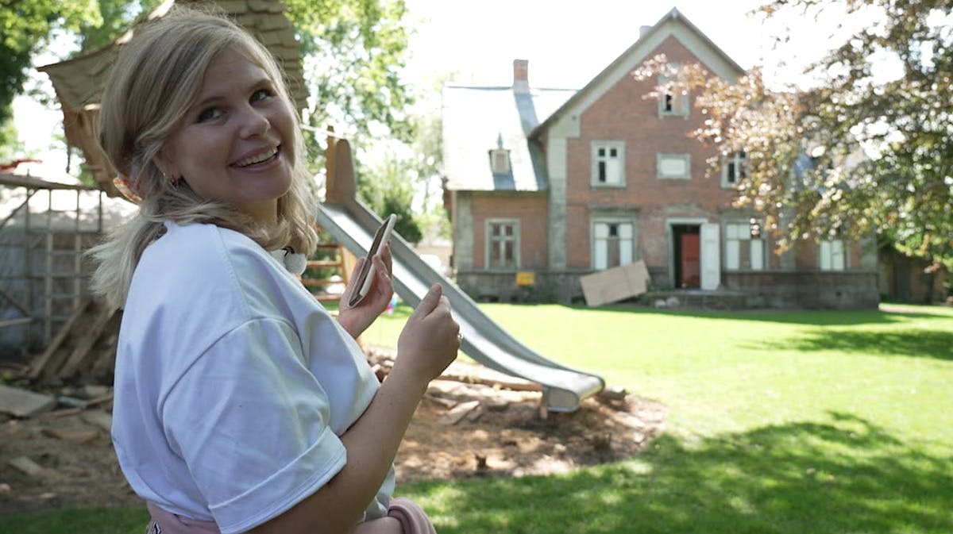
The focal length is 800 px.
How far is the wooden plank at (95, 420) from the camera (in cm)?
769.1
